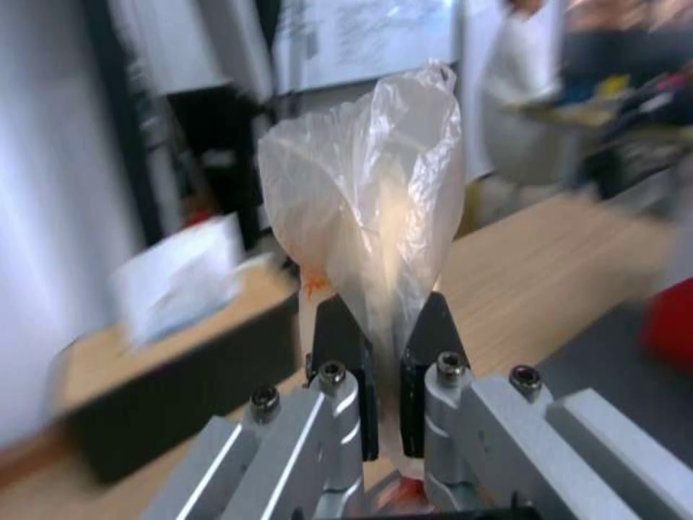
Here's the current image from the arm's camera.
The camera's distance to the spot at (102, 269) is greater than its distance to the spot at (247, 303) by 0.123 m.
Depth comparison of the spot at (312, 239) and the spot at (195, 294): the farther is the spot at (195, 294).
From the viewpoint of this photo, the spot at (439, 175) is 0.113 m away.
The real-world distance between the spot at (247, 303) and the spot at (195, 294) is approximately 0.056 m.
